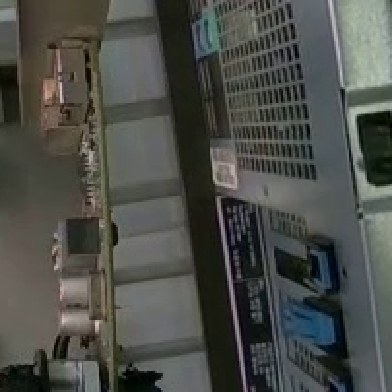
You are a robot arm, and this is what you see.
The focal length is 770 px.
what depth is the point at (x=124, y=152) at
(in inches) 14.8 in.
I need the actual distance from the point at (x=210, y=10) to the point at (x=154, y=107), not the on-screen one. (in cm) 6.6 cm.
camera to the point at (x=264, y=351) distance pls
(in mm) 380 mm.
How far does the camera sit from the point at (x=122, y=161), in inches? 14.8 in.
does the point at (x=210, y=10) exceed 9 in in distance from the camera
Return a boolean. True
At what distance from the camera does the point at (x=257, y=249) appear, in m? 0.375 m.
